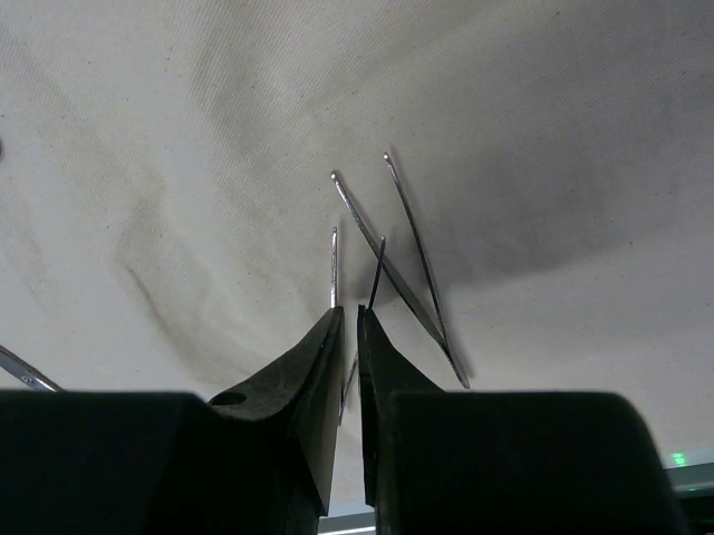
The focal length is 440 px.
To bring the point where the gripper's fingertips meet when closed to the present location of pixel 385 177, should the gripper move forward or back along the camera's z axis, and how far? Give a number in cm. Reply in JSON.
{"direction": "back", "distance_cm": 2.0}

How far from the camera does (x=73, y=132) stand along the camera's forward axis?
0.439 ft

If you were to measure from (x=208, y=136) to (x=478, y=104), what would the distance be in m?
0.08

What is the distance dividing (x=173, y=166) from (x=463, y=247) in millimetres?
95

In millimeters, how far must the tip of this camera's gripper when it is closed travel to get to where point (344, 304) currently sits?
13

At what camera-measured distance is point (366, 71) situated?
0.11 metres

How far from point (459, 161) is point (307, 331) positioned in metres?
0.06

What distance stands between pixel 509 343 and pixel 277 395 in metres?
0.11

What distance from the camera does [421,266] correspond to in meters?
0.15

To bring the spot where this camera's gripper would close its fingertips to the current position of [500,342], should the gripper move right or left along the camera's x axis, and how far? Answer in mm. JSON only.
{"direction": "right", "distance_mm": 55}

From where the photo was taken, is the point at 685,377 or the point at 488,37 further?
the point at 685,377

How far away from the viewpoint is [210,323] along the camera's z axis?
17.7 centimetres

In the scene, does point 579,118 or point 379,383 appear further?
point 579,118

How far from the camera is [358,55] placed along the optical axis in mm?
110

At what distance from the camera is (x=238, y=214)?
0.14 m

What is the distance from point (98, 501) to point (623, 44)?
0.412 ft

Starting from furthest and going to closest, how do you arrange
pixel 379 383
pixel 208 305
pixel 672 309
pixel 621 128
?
pixel 208 305 > pixel 672 309 > pixel 621 128 > pixel 379 383

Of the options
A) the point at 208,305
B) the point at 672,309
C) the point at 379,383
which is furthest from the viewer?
the point at 208,305

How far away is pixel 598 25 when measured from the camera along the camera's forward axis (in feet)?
0.33

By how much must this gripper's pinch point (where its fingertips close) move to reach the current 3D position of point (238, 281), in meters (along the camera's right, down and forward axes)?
(-0.042, -0.013, 0.012)

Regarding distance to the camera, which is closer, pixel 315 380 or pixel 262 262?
pixel 315 380

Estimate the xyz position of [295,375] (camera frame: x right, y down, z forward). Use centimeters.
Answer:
(-1.5, 2.3, 9.2)

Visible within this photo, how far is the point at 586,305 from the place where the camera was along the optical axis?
0.15 m

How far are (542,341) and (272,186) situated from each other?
10.9 centimetres

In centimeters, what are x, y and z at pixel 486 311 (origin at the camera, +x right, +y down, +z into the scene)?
(4.2, 1.6, 15.4)

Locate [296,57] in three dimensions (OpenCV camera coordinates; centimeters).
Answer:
(-1.8, -5.4, 11.3)

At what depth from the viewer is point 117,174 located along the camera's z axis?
0.14 metres
